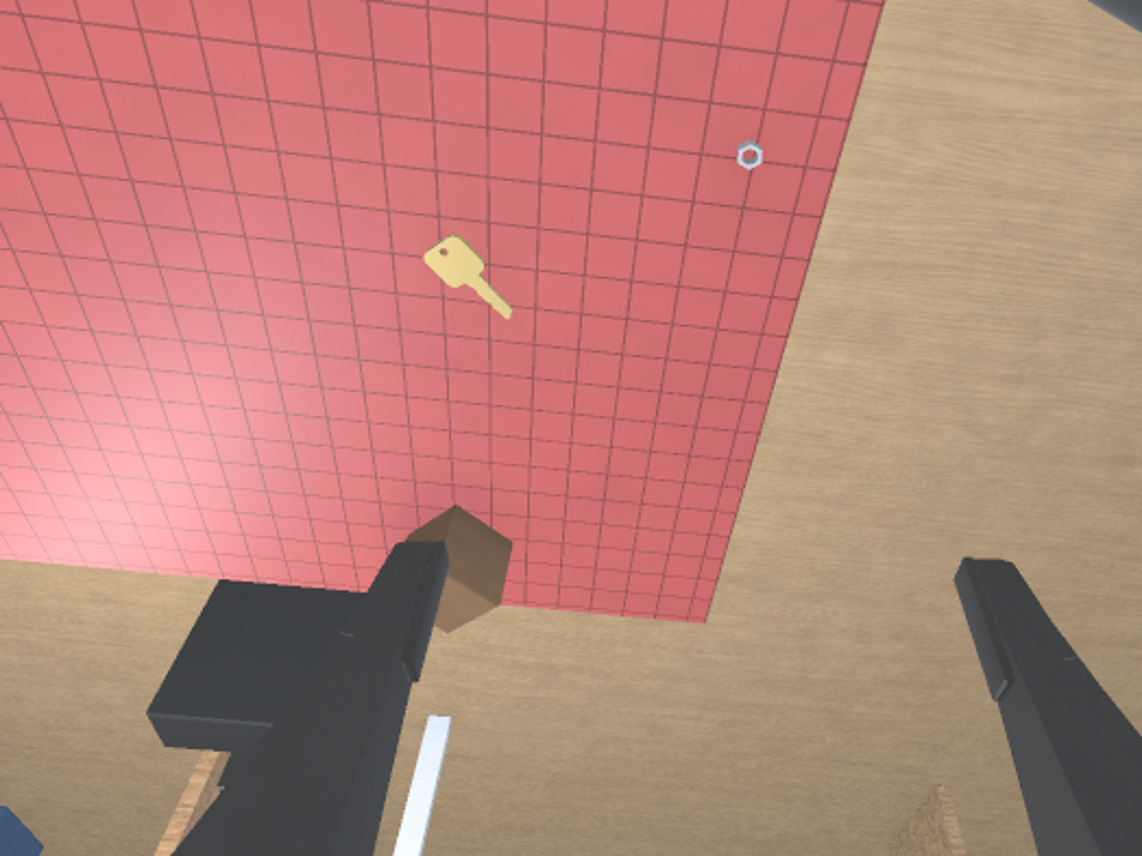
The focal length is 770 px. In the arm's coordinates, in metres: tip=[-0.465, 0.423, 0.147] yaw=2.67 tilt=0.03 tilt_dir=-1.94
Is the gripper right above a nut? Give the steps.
Nut: at (748, 147)
Where the gripper would land: (687, 121)
Offset right in the picture ≈ 0.026 m
Offset up in the picture ≈ -0.008 m
Picture right, in the arm's axes = (cos(yaw), sin(yaw)) = (cos(2.67), sin(2.67)) = (-0.891, 0.454)
Picture up, in the arm's axes = (-sin(yaw), cos(yaw)) = (-0.454, -0.891)
Move = offset right * picture right + offset up * picture up = 0.026 * (-0.891, 0.454) + (-0.008) * (-0.454, -0.891) = (-0.020, 0.019) m
Goal = tip + move = (-0.465, 0.423) + (-0.020, 0.019) = (-0.485, 0.442) m
Length of the move = sqrt((-0.020)^2 + 0.019^2) = 0.028 m
Lined up (within 0.02 m)? 0.028 >= 0.02, so no
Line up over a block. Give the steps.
Block: at (469, 565)
Where the gripper would land: (687, 121)
Offset right in the picture ≈ -0.111 m
Offset up in the picture ≈ -0.253 m
Picture right, in the arm's axes = (cos(yaw), sin(yaw)) = (cos(2.67), sin(2.67)) = (-0.891, 0.454)
Picture up, in the arm's axes = (-sin(yaw), cos(yaw)) = (-0.454, -0.891)
Move = offset right * picture right + offset up * picture up = -0.111 * (-0.891, 0.454) + (-0.253) * (-0.454, -0.891) = (0.214, 0.175) m
Goal = tip + move = (-0.465, 0.423) + (0.214, 0.175) = (-0.251, 0.598) m
Length of the move = sqrt(0.214^2 + 0.175^2) = 0.276 m
Lined up before moving (within 0.02 m)? 0.276 >= 0.02, so no
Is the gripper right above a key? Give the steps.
Key: at (465, 271)
Where the gripper would land: (687, 121)
Offset right in the picture ≈ -0.098 m
Offset up in the picture ≈ -0.074 m
Picture right, in the arm's axes = (cos(yaw), sin(yaw)) = (cos(2.67), sin(2.67)) = (-0.891, 0.454)
Picture up, in the arm's axes = (-sin(yaw), cos(yaw)) = (-0.454, -0.891)
Move = offset right * picture right + offset up * picture up = -0.098 * (-0.891, 0.454) + (-0.074) * (-0.454, -0.891) = (0.121, 0.021) m
Goal = tip + move = (-0.465, 0.423) + (0.121, 0.021) = (-0.344, 0.444) m
Length of the move = sqrt(0.121^2 + 0.021^2) = 0.123 m
Lined up (within 0.02 m)? 0.123 >= 0.02, so no
